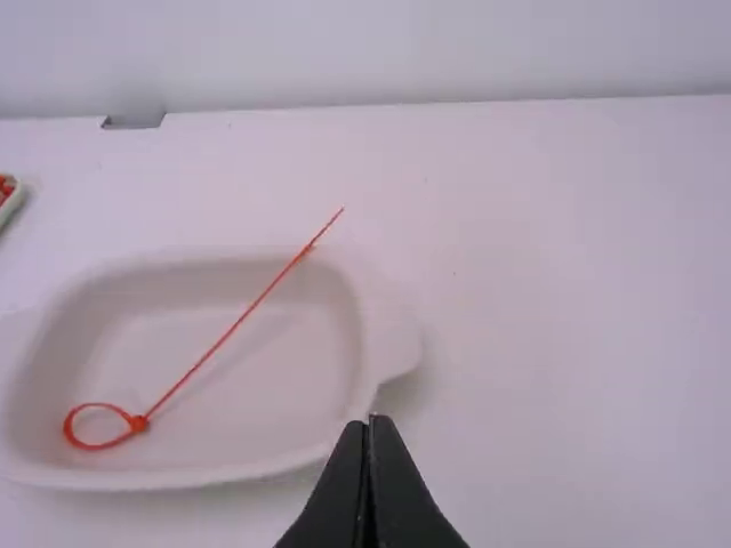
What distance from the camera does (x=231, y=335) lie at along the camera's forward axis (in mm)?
288

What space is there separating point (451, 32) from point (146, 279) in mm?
394

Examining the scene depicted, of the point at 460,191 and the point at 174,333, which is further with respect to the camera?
the point at 460,191

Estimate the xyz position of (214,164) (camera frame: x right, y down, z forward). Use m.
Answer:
(-0.146, -0.110, 0.428)

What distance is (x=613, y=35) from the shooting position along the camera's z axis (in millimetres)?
478

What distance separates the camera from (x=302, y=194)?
0.39 meters

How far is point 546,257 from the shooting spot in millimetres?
334

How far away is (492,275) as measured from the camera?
1.059 ft

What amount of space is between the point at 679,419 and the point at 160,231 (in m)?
0.38

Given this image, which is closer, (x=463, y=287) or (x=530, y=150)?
(x=463, y=287)

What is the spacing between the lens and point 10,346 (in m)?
0.24

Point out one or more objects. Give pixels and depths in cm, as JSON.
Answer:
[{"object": "white dish", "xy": [366, 341], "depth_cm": 23.9}]

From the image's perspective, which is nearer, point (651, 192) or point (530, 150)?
point (651, 192)

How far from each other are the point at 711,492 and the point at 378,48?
467 mm

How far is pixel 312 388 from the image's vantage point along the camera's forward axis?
261mm

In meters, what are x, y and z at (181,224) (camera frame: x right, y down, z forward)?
(-0.153, -0.045, 0.368)

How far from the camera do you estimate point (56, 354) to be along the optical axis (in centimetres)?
25.6

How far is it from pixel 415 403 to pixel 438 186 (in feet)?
0.69
